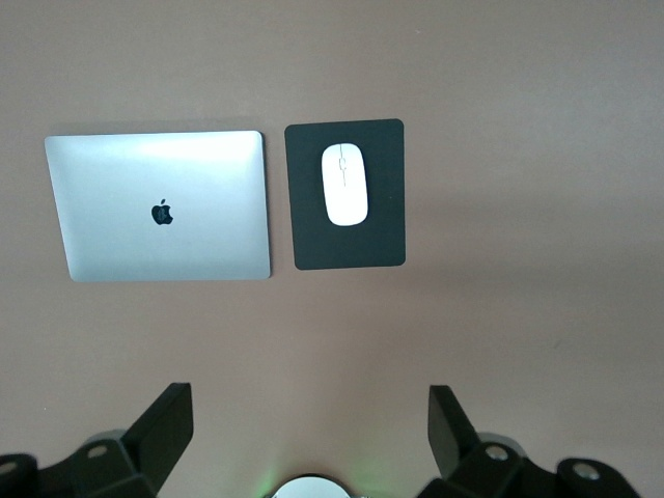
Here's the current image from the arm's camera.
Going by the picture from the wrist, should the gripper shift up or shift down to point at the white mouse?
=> up
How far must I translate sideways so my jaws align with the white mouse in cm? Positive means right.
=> +2.3
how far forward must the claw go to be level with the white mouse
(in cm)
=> 39.1
